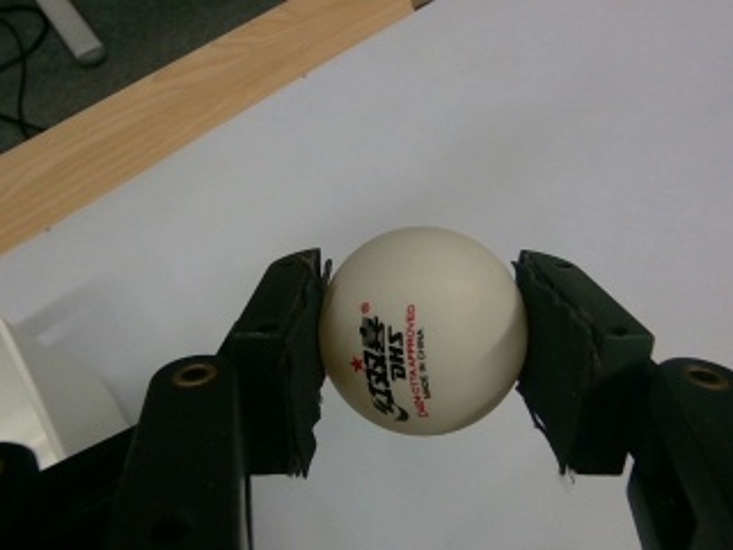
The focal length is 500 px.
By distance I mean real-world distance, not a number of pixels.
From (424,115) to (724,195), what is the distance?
0.202 m

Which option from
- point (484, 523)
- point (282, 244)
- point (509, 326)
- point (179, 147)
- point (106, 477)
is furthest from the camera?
point (179, 147)

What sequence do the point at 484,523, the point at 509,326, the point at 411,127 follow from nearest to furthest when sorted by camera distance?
the point at 509,326 < the point at 484,523 < the point at 411,127

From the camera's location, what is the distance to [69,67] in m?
1.240

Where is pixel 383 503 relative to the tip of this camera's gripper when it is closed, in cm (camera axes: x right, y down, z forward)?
(-0.3, 10.5, 13.2)

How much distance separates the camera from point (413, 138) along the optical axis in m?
0.338

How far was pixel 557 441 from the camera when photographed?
0.263ft

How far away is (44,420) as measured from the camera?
170mm

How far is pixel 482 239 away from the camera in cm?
30.5

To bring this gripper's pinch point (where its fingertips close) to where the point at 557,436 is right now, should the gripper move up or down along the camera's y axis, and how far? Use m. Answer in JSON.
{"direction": "down", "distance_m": 0.019}

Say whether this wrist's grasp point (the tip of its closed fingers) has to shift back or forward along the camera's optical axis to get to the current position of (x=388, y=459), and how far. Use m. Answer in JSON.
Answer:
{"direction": "forward", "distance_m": 0.140}

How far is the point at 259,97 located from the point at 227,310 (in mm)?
183

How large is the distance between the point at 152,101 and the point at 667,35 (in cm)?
39.8

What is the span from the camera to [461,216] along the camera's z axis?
312mm

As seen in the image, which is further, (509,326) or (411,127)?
(411,127)

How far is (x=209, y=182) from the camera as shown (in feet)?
1.068

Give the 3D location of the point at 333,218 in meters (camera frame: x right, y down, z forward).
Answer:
(-0.021, -0.035, 0.313)

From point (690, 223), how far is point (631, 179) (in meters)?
0.045

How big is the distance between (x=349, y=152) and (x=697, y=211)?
227mm

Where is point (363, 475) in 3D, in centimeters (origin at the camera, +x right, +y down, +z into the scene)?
(-0.2, 10.1, 25.0)

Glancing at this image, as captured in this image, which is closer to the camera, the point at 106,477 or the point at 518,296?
the point at 106,477

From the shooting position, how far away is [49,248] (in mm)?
307

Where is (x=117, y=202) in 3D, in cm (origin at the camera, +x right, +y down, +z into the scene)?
(-15.9, -4.6, 32.0)

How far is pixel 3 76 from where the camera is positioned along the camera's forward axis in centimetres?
123.0

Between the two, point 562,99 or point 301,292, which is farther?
point 562,99

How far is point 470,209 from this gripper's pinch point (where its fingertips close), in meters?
0.214

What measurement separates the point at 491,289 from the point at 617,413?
0.027 metres
